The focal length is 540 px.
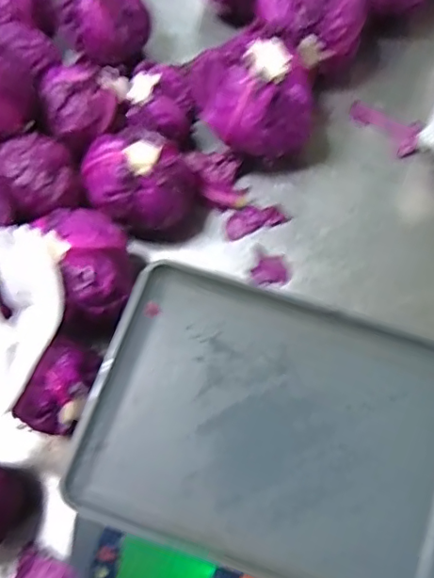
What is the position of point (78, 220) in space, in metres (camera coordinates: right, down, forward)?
(-0.139, -0.067, 0.580)

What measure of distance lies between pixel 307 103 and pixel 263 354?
0.307 meters

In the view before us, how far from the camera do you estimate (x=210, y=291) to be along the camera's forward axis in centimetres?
51.7

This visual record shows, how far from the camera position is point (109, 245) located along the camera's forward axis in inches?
22.91

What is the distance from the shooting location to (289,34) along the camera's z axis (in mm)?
658

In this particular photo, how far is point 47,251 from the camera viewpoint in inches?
21.62

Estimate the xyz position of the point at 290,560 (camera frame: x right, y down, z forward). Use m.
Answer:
(0.061, 0.227, 0.423)

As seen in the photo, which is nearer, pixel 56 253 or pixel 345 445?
pixel 345 445

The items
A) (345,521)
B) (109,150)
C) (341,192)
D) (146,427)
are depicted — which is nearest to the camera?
(345,521)

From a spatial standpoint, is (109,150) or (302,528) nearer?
(302,528)

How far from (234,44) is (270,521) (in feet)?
1.659

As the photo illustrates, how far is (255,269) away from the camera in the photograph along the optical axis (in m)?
0.648

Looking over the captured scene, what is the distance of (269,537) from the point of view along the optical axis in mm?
431

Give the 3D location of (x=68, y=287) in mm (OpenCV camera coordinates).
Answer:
(-145, 1, 553)

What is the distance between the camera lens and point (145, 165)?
600 millimetres

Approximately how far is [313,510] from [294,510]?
17 millimetres

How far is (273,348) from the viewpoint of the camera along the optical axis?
0.493 m

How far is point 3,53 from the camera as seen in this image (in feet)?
2.018

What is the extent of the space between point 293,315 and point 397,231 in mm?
231

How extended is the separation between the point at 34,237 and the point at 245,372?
0.803ft

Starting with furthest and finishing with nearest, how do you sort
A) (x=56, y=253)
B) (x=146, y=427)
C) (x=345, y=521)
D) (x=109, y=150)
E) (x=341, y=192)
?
(x=341, y=192) > (x=109, y=150) > (x=56, y=253) > (x=146, y=427) > (x=345, y=521)

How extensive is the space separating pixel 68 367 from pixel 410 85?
573 mm

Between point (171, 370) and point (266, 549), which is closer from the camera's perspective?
point (266, 549)
